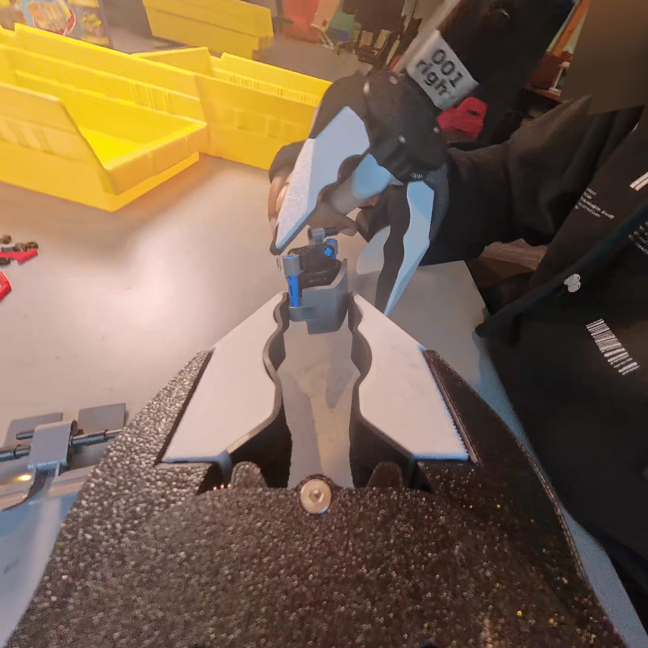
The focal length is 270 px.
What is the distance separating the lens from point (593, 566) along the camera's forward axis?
16.0cm

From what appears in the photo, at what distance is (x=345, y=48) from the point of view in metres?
2.784

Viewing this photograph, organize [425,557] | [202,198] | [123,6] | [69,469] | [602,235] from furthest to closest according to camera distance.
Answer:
1. [123,6]
2. [202,198]
3. [602,235]
4. [69,469]
5. [425,557]

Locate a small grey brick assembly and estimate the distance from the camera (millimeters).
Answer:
[322, 298], 122 millimeters

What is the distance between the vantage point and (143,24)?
70.3 cm

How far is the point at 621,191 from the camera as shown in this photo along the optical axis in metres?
0.194

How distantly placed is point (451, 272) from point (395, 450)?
1.070 feet

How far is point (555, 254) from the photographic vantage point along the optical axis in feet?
0.762

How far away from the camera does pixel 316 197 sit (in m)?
0.136

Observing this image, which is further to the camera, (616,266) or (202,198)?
(202,198)

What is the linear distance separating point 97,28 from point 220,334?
2.001ft

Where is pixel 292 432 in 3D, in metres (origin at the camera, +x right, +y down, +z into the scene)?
(-0.021, 0.073, 0.182)

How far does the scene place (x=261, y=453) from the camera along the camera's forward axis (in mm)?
69

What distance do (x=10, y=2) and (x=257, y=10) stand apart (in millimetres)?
577

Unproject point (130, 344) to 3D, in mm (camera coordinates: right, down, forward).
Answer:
(-145, 15, 203)

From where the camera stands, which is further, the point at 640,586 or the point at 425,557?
the point at 640,586

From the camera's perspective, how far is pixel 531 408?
0.209 meters

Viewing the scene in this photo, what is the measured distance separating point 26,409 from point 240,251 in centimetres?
20.8
